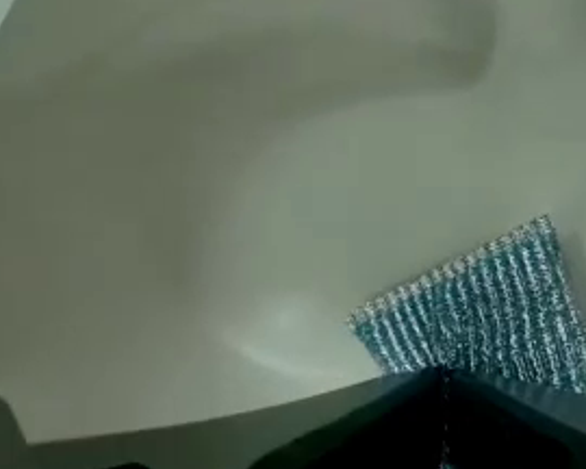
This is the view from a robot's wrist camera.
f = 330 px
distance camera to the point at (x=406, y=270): 14 cm
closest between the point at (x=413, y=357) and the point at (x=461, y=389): the point at (x=461, y=389)
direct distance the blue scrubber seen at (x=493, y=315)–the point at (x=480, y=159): 7 cm
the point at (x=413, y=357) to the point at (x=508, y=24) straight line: 14 cm
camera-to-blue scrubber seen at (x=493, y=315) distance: 10 cm
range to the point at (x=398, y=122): 14 cm
